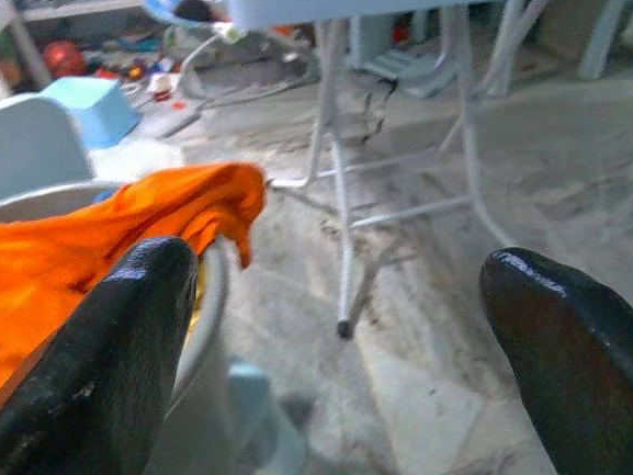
the spot at (169,189) z distance from camera: 379 mm
the spot at (603,230) z distance from camera: 1222 mm
the spot at (393,251) z distance from camera: 1200 mm
the spot at (523,22) z distance from camera: 841 mm
